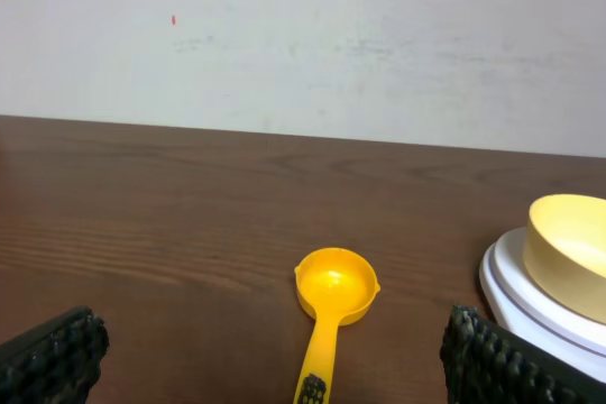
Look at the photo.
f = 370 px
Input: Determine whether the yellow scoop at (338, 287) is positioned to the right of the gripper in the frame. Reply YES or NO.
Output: YES
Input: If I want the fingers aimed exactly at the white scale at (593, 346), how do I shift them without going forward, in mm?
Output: right 219 / down 127
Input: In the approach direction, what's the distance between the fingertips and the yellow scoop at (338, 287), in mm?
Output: 177
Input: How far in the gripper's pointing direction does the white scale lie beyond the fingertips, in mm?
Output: 110
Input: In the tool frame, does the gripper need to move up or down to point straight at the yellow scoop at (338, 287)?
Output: down
